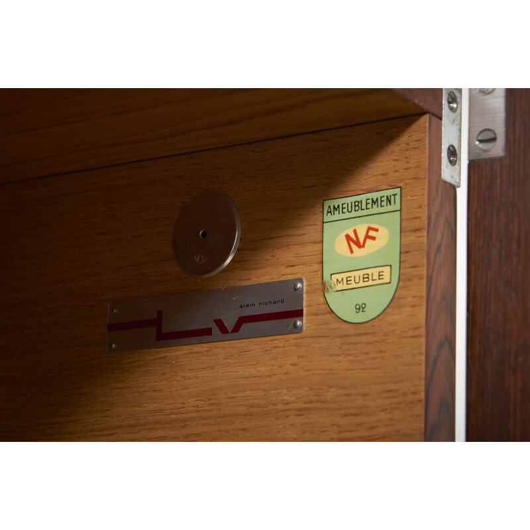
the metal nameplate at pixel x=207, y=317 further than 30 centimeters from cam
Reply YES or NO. YES
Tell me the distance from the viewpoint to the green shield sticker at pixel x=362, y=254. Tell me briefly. Depth: 57.0 centimeters.
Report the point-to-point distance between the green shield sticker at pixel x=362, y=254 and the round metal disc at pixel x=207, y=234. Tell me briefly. Roughly 7.2 centimeters in a straight line.
